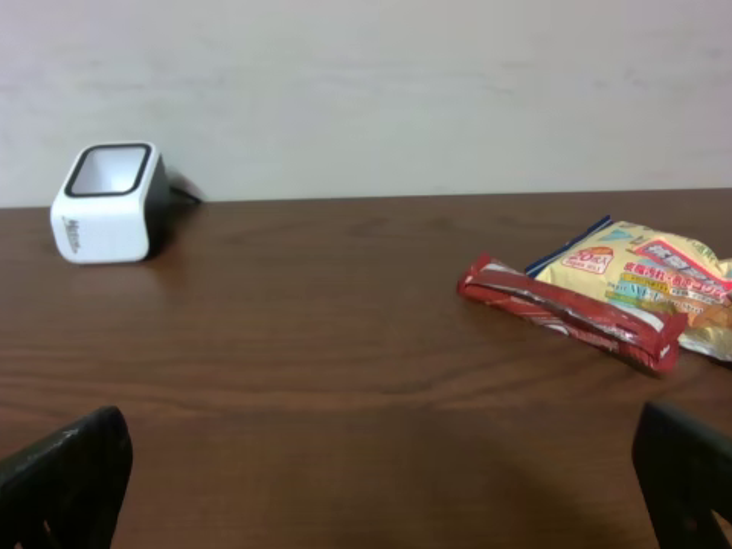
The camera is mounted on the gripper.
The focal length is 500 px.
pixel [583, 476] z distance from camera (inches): 10
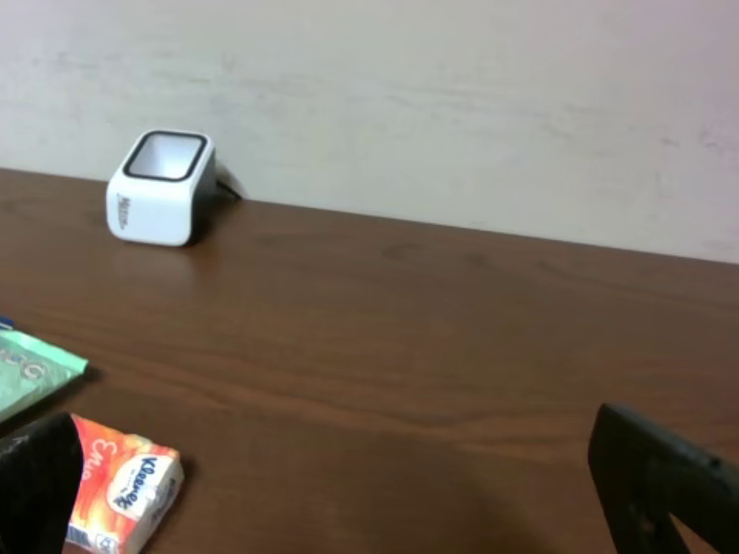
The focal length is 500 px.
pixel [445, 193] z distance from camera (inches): 22
